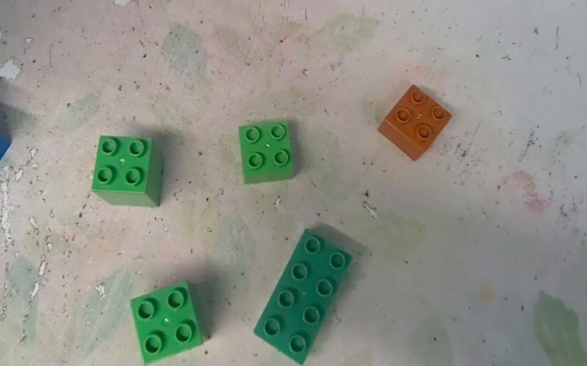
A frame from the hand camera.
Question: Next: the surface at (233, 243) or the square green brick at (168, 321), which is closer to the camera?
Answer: The square green brick at (168, 321).

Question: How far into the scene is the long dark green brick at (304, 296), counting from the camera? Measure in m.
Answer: Around 0.273m.

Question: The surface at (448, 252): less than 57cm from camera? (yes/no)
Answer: Yes.

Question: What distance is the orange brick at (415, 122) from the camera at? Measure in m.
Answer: Around 0.301m.

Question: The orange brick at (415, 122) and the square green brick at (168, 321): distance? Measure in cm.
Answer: Around 18.4cm.

